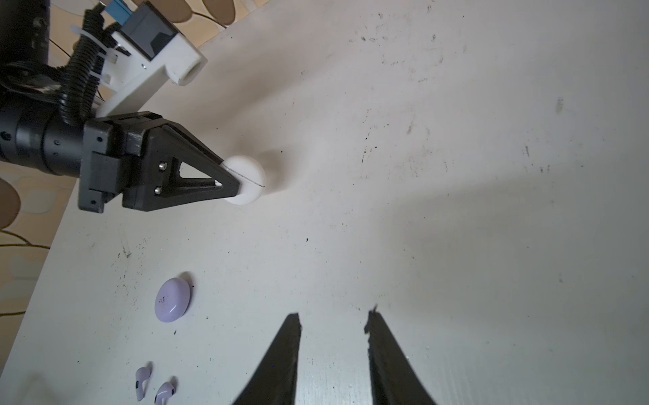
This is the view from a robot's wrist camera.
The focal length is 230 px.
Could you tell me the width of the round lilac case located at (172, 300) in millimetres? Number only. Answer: 43
